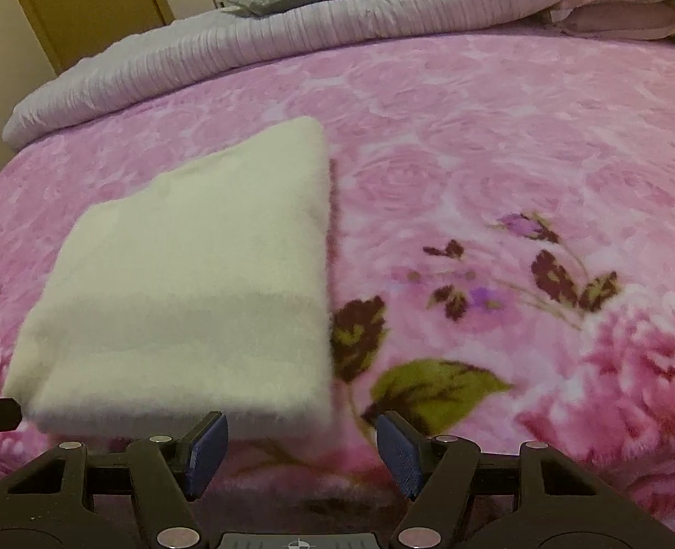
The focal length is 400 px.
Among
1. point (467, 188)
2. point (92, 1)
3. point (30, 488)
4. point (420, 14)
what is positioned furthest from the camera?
point (92, 1)

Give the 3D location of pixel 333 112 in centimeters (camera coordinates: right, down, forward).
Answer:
(-0.1, -21.5, 51.2)

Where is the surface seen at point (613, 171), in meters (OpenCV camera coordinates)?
(0.275, -0.108, 0.327)

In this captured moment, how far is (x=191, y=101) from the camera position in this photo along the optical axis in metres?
0.697

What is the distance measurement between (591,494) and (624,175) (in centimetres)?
37.3

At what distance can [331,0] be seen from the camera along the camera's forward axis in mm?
686

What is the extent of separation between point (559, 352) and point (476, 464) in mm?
159

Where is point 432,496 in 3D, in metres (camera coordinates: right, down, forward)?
(0.019, 0.042, 0.069)

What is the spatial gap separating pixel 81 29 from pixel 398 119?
2.208 m

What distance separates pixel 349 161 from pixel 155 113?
0.521 m

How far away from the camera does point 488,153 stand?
374 millimetres

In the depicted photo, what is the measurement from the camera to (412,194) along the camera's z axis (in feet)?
1.122

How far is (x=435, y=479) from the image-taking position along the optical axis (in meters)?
0.075

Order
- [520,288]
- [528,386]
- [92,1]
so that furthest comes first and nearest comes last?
[92,1] → [520,288] → [528,386]

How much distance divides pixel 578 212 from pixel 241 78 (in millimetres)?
645

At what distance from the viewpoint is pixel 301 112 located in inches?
21.13

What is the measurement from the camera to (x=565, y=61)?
531mm

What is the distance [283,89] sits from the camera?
61.2 centimetres

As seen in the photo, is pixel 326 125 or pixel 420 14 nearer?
pixel 326 125

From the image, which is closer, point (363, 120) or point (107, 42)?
point (363, 120)

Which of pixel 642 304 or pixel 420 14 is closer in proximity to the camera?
pixel 642 304

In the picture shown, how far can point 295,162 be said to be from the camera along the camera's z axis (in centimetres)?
34.1

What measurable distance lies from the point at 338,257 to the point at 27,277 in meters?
0.413
